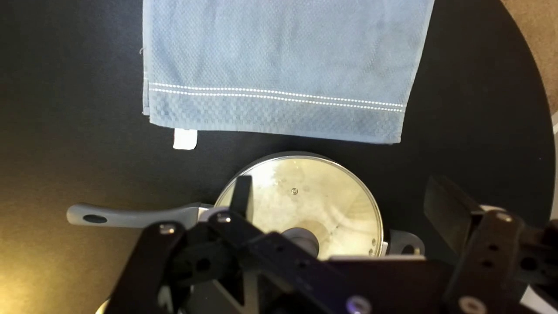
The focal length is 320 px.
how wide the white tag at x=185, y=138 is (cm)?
3.8 cm
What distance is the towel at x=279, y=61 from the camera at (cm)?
50.1 cm
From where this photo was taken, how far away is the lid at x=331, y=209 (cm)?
48.7 cm
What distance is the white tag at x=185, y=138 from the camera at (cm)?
52.4 cm
